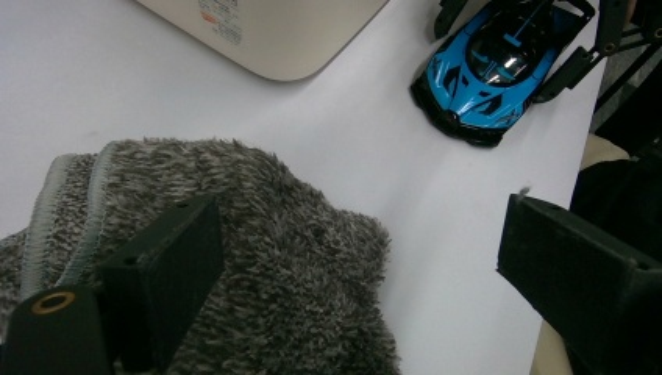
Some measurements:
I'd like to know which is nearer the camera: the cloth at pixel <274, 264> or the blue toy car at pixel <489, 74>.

the cloth

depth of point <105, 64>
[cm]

about 20 cm

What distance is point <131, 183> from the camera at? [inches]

about 5 in

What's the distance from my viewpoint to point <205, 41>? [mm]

about 199 mm

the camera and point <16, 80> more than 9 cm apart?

yes

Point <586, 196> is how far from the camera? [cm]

about 32 cm

